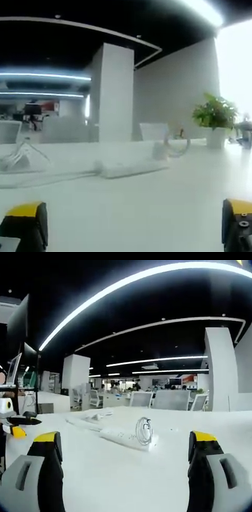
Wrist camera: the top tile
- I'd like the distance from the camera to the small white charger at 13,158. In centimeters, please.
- 35.0 cm.
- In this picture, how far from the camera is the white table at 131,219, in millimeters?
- Approximately 180 mm.
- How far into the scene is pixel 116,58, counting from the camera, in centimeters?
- Approximately 314.8 cm.
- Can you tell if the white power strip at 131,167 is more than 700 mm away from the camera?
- no
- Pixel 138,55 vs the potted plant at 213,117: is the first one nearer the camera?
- no
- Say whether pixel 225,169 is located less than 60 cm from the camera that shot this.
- yes
